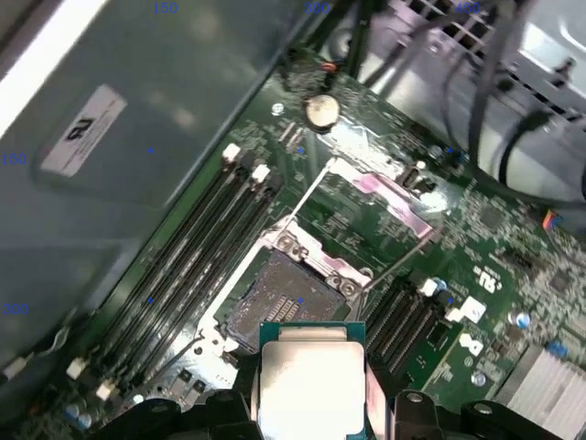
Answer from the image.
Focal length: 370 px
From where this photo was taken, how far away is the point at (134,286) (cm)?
21.5

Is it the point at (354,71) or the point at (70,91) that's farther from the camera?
point at (354,71)

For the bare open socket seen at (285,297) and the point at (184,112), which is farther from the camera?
bare open socket seen at (285,297)

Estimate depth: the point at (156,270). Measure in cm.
21.3

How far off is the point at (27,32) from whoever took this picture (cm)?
7.1

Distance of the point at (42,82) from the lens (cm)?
7.1

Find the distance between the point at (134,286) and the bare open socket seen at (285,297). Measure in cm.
9.0

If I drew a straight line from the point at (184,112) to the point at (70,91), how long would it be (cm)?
6.9

